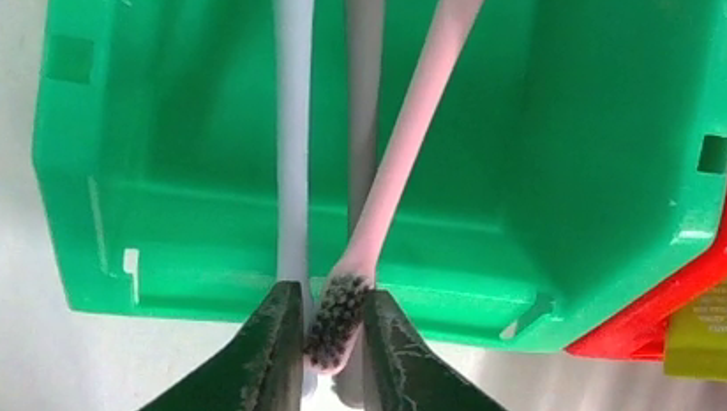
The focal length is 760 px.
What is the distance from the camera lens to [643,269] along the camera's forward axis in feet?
0.499

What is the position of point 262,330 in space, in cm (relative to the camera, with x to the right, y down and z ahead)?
(-1.5, 1.9, 11.4)

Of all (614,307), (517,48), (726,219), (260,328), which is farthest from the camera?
(517,48)

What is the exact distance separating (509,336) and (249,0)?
0.107 metres

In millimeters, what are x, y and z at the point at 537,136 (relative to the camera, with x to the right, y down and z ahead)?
(45, -18, 199)

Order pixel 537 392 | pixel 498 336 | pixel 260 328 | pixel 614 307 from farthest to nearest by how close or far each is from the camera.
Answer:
pixel 537 392 > pixel 498 336 > pixel 614 307 > pixel 260 328

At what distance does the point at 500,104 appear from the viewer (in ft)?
0.691

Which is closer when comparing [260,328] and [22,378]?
[260,328]

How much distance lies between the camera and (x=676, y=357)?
0.177m

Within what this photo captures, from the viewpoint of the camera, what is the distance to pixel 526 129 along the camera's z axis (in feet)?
0.675

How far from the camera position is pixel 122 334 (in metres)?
0.204

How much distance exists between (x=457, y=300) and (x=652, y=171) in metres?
0.052

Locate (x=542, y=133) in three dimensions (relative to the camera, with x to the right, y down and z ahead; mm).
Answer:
(46, -19, 196)

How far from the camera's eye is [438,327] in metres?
0.185

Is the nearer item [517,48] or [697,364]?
[697,364]

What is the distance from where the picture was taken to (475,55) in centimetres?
20.7

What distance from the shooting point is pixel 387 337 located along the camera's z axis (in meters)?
0.112

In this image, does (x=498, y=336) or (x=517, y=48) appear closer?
(x=498, y=336)

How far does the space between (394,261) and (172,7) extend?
85mm

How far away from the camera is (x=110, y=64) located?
0.119 m

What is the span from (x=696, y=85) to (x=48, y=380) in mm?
173

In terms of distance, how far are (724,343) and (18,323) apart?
0.570ft

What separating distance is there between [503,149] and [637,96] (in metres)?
0.060
